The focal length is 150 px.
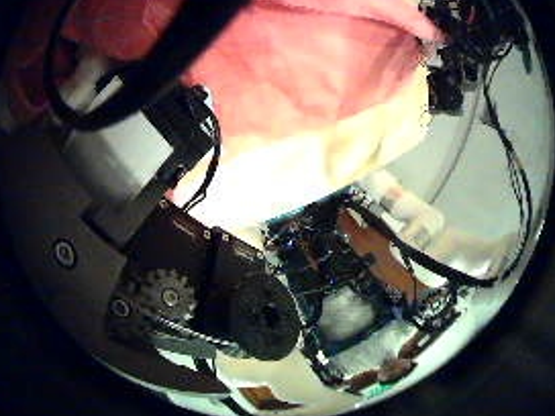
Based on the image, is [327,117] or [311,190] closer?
[327,117]

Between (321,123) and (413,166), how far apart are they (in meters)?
1.245

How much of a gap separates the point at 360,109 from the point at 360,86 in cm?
4.9

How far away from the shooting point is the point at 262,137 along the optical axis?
0.230 m

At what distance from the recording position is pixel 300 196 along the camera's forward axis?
391 mm

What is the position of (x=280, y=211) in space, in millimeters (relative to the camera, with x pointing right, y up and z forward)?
(8, -8, 407)

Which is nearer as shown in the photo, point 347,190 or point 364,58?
point 364,58

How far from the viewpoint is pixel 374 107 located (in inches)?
10.02

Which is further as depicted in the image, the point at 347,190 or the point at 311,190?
the point at 347,190

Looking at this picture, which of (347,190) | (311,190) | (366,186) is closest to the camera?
(311,190)

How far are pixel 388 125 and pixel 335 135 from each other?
0.635 ft

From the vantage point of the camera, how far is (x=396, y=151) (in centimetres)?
42.9

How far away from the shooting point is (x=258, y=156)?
10.07 inches

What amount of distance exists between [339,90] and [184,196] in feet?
1.153

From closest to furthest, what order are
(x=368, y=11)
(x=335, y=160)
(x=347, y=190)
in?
1. (x=368, y=11)
2. (x=335, y=160)
3. (x=347, y=190)

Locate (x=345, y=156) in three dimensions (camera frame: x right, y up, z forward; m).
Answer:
(0.165, 0.112, 0.338)

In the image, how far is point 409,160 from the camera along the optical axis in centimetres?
98.1

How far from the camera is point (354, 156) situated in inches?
13.75

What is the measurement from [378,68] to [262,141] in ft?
0.933

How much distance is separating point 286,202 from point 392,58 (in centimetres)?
42.4

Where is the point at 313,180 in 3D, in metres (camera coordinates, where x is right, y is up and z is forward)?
(0.084, 0.061, 0.360)

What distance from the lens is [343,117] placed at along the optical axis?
0.249 meters

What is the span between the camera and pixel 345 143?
0.307m
